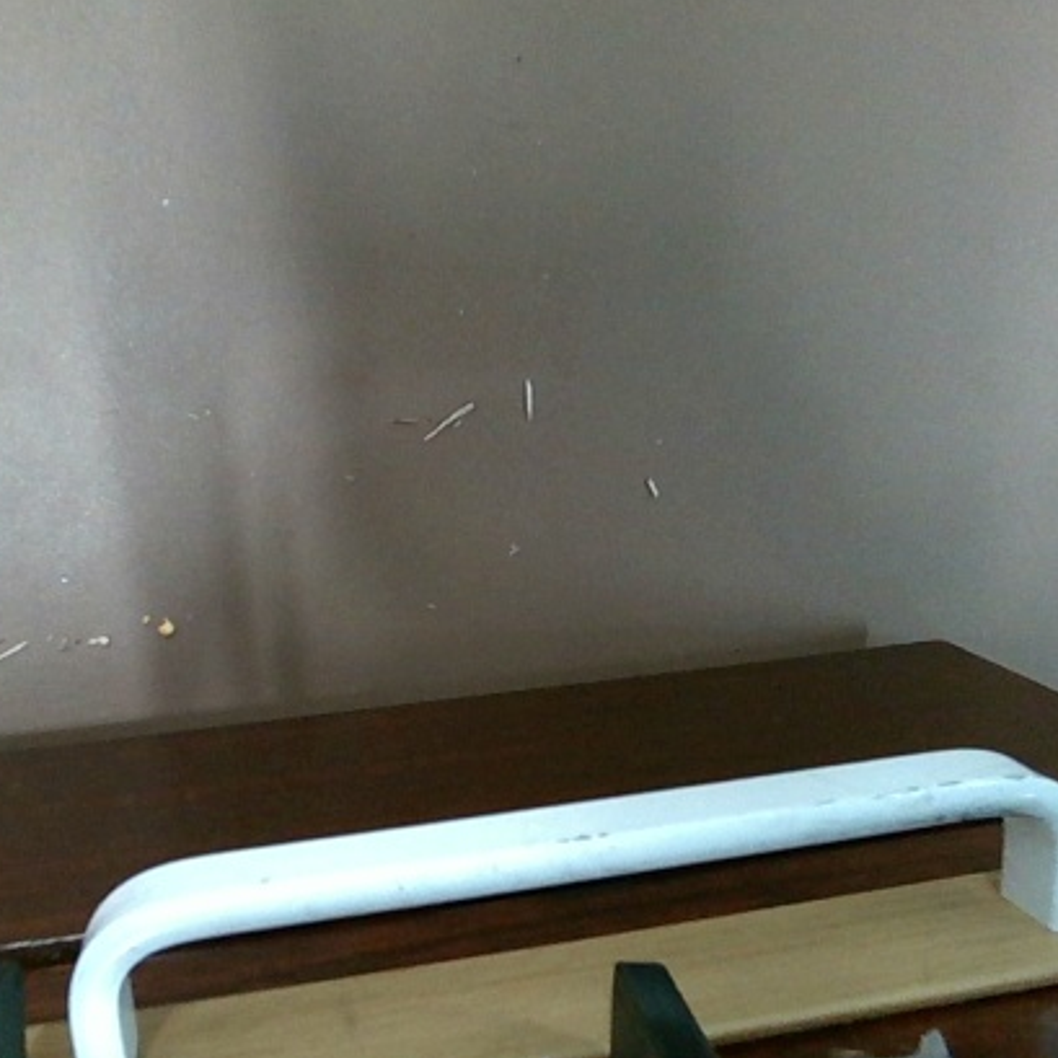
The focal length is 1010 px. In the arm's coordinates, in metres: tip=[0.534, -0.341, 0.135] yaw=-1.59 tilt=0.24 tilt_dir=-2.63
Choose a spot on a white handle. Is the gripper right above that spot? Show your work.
White handle: at (422, 865)
Where the gripper would land: (320, 990)
Offset right in the picture ≈ 0.015 m
Offset up in the picture ≈ 0.026 m
Picture right, in the arm's axes = (cos(yaw), sin(yaw)) = (cos(-1.59), sin(-1.59)) = (-0.019, -1.000)
Picture up, in the arm's axes = (-sin(yaw), cos(yaw)) = (1.000, -0.019)
Move = offset right × picture right + offset up × picture up = 0.015 × (-0.019, -1.000) + 0.026 × (1.000, -0.019) = (0.026, -0.015) m
New position = tip + move = (0.534, -0.341) + (0.026, -0.015) = (0.560, -0.356) m
Distance to move = √(0.026² + (-0.015)²) = 0.030 m
Lined up (within 0.02 m)? 0.030 ≥ 0.02, so no
